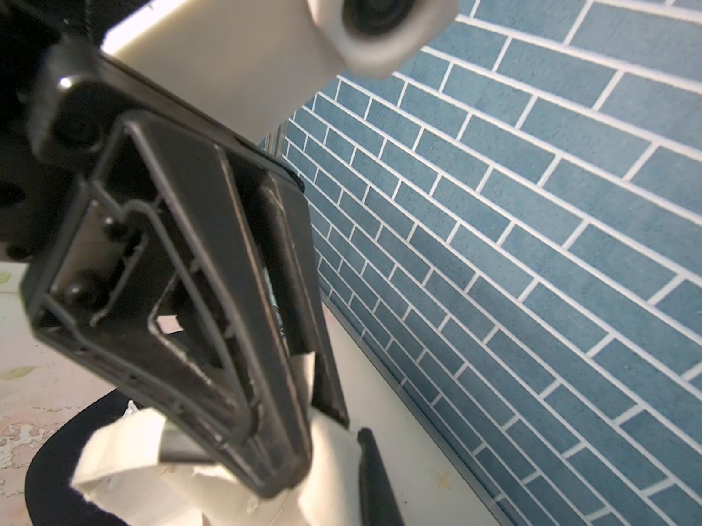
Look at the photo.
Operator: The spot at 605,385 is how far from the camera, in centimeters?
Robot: 34.6
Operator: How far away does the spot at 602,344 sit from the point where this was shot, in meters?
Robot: 0.344
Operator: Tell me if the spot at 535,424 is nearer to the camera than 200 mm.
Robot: no
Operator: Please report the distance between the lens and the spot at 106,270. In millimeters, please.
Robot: 75
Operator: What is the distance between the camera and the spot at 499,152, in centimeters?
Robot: 39.5
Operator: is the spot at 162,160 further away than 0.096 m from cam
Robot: no
